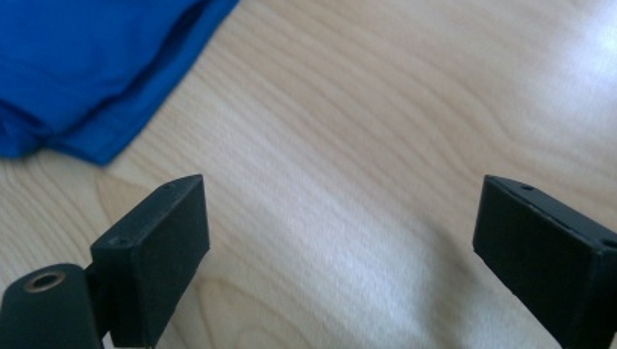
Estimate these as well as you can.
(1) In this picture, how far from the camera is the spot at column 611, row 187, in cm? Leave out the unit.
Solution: 12.1
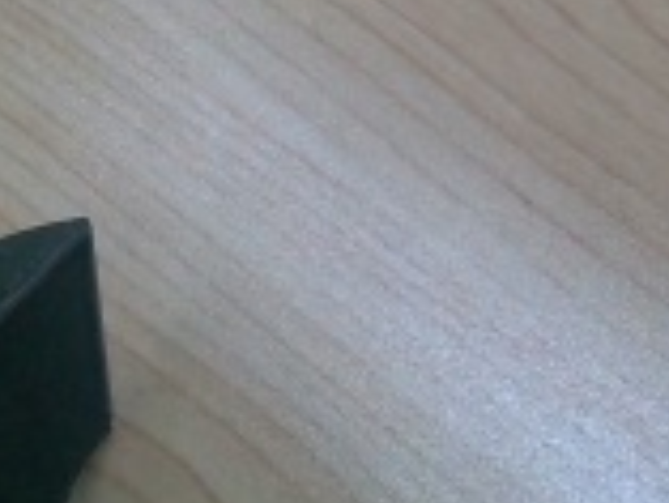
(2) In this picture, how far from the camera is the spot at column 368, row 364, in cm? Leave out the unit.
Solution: 10.5
